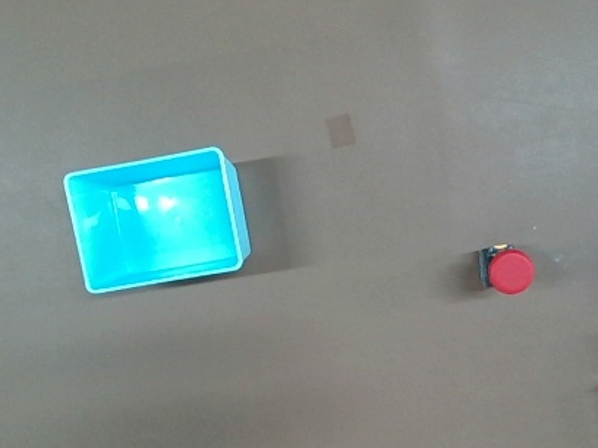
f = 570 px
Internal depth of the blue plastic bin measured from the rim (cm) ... 6.7cm
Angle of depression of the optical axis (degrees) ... 83°
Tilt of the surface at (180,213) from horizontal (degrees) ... 1°
